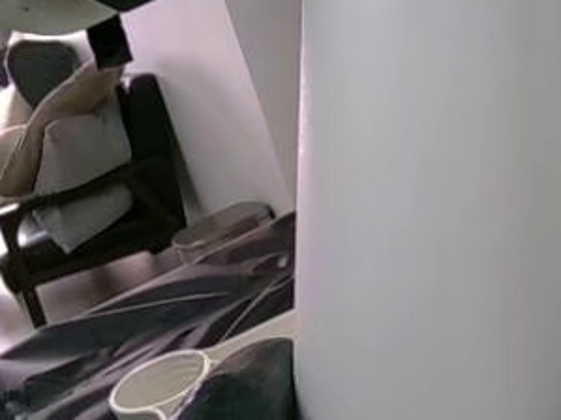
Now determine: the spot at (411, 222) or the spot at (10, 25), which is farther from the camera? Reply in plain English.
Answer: The spot at (10, 25) sits farther back.
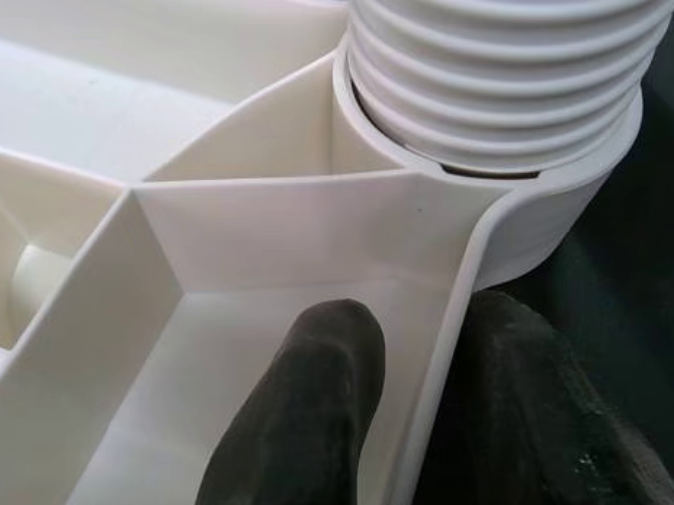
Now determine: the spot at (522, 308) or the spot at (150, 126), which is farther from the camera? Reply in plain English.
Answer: The spot at (150, 126) sits farther back.
